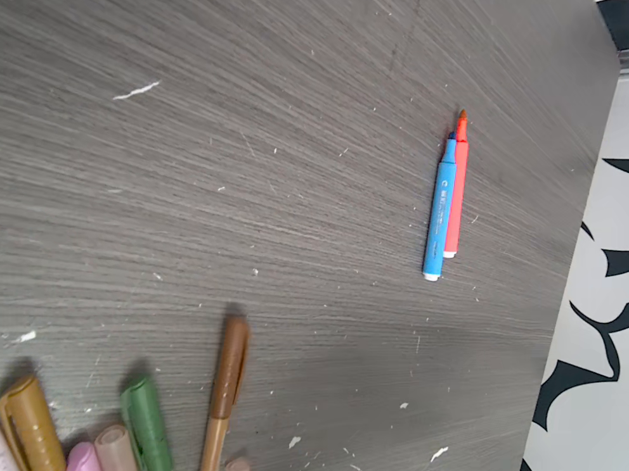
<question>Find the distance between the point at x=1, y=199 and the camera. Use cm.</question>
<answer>17.8 cm</answer>
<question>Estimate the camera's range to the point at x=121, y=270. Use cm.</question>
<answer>21.2 cm</answer>
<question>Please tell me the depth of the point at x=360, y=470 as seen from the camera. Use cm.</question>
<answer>36.7 cm</answer>
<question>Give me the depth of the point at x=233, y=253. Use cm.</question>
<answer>25.3 cm</answer>
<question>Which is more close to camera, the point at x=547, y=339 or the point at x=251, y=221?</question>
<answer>The point at x=251, y=221</answer>
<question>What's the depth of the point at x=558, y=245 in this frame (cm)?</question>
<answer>61.4 cm</answer>
